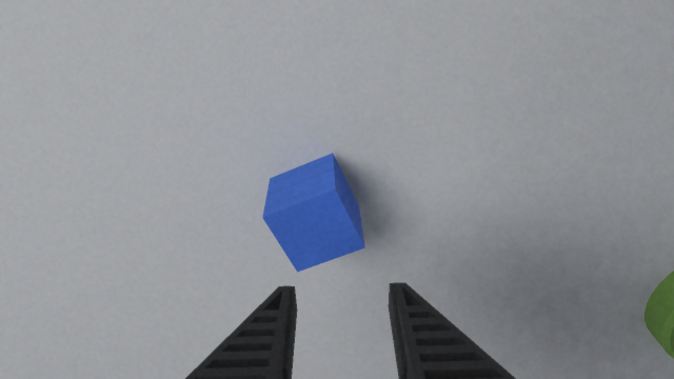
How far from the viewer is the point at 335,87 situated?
0.201 m

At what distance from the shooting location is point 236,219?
23.7 centimetres

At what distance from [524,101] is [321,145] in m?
0.099

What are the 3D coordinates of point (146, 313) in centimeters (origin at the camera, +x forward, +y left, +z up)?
(27.1, 11.6, -7.6)

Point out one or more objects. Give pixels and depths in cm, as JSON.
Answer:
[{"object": "block", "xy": [314, 214], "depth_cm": 19.5}]

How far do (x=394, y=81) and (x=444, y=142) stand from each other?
0.041 m

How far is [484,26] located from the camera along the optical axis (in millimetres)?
190

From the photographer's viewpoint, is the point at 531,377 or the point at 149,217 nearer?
the point at 149,217

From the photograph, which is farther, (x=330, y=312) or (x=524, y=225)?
(x=330, y=312)

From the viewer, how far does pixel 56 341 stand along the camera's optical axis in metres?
0.280

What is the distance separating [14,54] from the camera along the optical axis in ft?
0.618

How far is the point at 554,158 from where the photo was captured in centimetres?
22.5

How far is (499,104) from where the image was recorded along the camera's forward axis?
0.209m

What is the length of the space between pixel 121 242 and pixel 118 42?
4.31 inches

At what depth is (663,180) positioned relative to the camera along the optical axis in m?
0.234

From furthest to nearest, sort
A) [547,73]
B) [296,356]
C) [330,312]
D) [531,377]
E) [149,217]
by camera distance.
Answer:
[531,377]
[296,356]
[330,312]
[149,217]
[547,73]

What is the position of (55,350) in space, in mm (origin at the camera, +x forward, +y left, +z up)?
(284, 181, -103)

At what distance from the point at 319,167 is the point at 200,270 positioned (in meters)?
0.100
